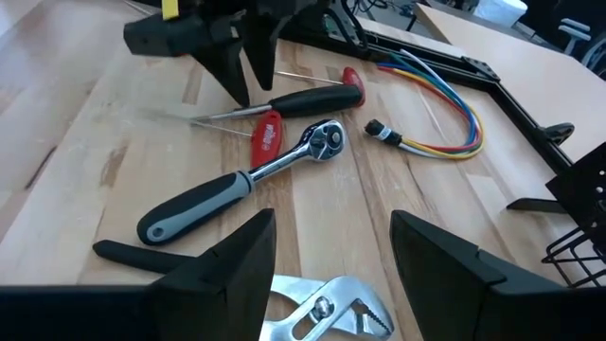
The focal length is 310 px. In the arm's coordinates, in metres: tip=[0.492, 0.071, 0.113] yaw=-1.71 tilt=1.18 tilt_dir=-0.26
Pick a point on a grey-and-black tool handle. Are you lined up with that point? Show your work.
Grey-and-black tool handle: at (182, 213)
Spot straight below the gripper: (275, 324)
Gap right in the image ≈ -0.069 m
Gap up in the image ≈ 0.057 m
Image right, in the arm's axes = (cos(yaw), sin(yaw)) = (cos(-1.71), sin(-1.71)) = (-0.139, -0.990)
Image up, in the arm's axes = (-sin(yaw), cos(yaw)) = (0.990, -0.139)
Move = gap right × image right + gap up × image up = -0.069 × (-0.139, -0.990) + 0.057 × (0.990, -0.139) = (0.066, 0.060) m
Target = tip + move = (0.492, 0.071) + (0.066, 0.060) = (0.558, 0.131) m
Distance to move = √(0.066² + 0.060²) = 0.089 m
Lined up (within 0.02 m)? 0.089 ≥ 0.02, so no
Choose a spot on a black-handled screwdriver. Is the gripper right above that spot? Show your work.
Black-handled screwdriver: at (318, 100)
Spot straight below the gripper: (275, 324)
Gap right in the image ≈ 0.024 m
Gap up in the image ≈ 0.227 m
Image right, in the arm's axes = (cos(yaw), sin(yaw)) = (cos(-1.71), sin(-1.71)) = (-0.139, -0.990)
Image up, in the arm's axes = (-sin(yaw), cos(yaw)) = (0.990, -0.139)
Move = gap right × image right + gap up × image up = 0.024 × (-0.139, -0.990) + 0.227 × (0.990, -0.139) = (0.221, -0.055) m
Target = tip + move = (0.492, 0.071) + (0.221, -0.055) = (0.713, 0.016) m
Distance to move = √(0.221² + (-0.055)²) = 0.228 m
Lined up (within 0.02 m)? 0.228 ≥ 0.02, so no
